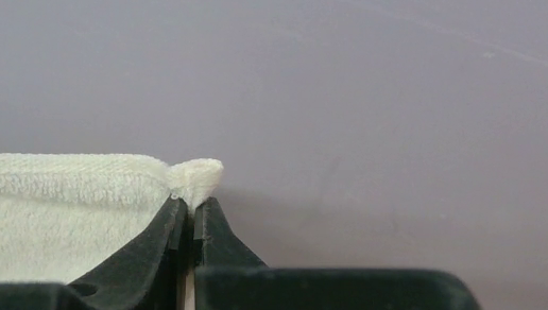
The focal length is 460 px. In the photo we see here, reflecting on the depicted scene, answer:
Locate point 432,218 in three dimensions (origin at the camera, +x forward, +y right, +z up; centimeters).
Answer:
(21.7, 7.0, -2.8)

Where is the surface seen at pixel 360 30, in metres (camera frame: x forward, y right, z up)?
(0.146, 0.026, 0.038)

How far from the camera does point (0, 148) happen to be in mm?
173

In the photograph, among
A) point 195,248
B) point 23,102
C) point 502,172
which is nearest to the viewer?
point 195,248

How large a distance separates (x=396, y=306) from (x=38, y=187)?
14.5cm

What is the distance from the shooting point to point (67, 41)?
0.468 ft

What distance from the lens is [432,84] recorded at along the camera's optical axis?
16.1 cm

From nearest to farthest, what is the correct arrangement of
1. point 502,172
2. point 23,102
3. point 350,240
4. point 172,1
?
point 172,1 < point 23,102 < point 502,172 < point 350,240

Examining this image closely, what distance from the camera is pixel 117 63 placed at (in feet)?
0.490

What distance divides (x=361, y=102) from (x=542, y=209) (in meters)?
0.103

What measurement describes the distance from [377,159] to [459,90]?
4.0cm

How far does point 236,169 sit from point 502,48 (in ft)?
0.332

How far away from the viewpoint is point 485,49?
0.501 ft

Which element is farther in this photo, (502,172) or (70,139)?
(502,172)

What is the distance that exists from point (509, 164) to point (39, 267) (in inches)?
7.05

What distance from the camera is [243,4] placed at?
0.138 m

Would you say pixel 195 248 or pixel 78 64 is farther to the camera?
pixel 78 64

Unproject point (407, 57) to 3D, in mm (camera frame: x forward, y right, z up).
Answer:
(154, 42, 31)

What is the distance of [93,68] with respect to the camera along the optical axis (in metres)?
0.150

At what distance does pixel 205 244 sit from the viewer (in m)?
0.098

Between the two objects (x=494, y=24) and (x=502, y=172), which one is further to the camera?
(x=502, y=172)

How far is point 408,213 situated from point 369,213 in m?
0.017

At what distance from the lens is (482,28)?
5.81 inches
